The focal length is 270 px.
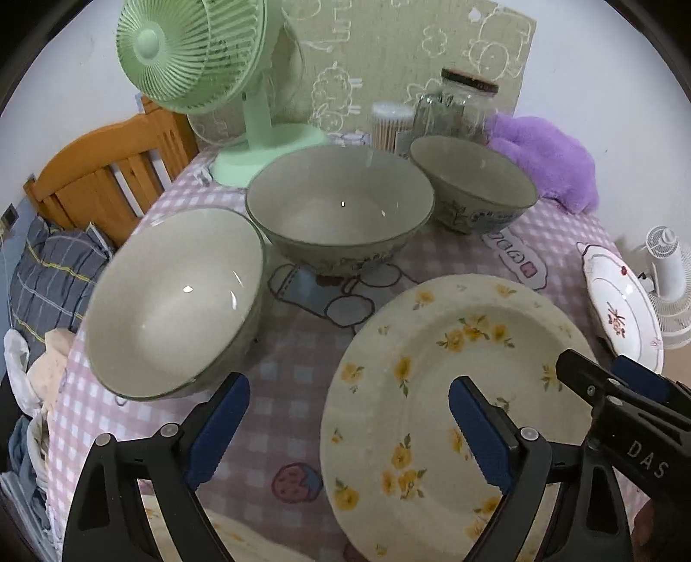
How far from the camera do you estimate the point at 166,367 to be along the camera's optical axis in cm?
13.7

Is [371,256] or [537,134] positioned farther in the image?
[537,134]

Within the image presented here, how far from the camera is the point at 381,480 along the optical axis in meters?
0.109

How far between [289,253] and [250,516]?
0.544 ft

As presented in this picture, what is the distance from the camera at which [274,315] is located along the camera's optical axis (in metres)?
0.189

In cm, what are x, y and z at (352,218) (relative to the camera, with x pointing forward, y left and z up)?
(20.4, -0.3, 6.6)

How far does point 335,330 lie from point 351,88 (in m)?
0.361

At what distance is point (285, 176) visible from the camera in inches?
7.35

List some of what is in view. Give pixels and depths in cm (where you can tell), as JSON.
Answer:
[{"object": "wooden chair", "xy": [108, 173]}, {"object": "purple plush", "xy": [544, 160], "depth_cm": 25.6}, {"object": "green desk fan", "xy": [203, 56]}, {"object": "glass jar", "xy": [458, 108]}]

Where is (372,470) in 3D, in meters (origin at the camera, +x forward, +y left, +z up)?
(0.110, -0.012, -0.082)

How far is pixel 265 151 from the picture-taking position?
28.9 cm

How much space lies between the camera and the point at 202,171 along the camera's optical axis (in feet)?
0.989

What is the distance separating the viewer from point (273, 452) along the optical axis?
0.138 metres

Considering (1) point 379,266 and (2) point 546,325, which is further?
(1) point 379,266

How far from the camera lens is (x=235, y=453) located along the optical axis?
13.5cm

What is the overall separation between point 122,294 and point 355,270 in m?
0.159

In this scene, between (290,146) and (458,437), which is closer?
(458,437)

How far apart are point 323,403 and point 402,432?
0.169ft
